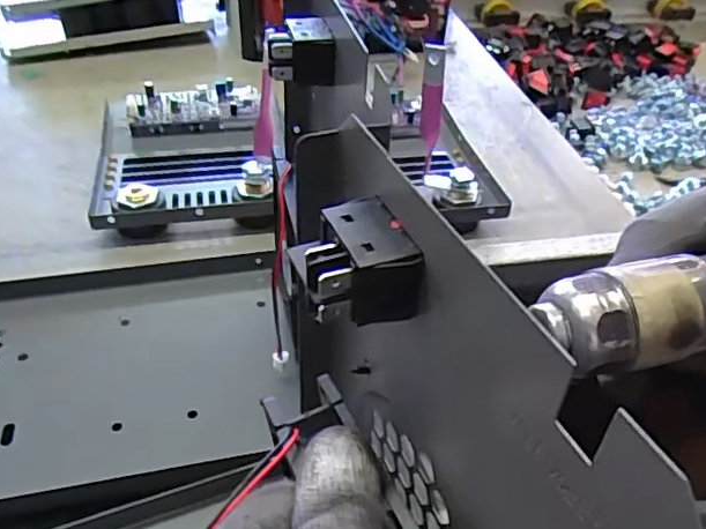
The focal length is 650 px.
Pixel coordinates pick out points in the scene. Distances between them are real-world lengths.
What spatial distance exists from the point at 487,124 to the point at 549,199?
0.445 feet

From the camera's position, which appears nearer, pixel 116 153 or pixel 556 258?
pixel 556 258

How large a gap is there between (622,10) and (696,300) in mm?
912

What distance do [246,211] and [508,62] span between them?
1.642ft

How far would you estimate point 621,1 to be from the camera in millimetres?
1006

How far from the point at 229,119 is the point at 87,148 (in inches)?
4.91

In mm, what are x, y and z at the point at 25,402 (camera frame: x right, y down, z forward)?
(-168, 71, 333)

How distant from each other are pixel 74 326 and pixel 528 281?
31.0 centimetres

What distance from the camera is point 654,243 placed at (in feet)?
0.932

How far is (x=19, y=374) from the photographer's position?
349mm

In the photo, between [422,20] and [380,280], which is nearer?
[380,280]

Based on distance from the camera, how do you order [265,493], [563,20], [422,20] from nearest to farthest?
[265,493] < [422,20] < [563,20]

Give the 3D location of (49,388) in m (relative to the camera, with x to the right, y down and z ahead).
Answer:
(-0.160, 0.066, 0.341)

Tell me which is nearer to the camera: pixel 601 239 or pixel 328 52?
pixel 328 52

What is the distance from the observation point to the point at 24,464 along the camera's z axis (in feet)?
0.992

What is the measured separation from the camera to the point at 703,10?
1014 millimetres

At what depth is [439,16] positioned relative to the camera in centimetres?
73.8

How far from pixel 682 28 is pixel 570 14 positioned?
17.2 cm

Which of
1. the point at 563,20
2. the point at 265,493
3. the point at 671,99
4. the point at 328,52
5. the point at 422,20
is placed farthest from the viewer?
the point at 563,20

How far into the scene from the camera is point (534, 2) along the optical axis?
3.238 ft

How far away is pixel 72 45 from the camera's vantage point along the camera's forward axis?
69.4 cm

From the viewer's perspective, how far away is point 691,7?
100.7cm

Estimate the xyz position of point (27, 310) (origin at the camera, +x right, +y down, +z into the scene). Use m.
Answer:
(-0.194, 0.027, 0.384)
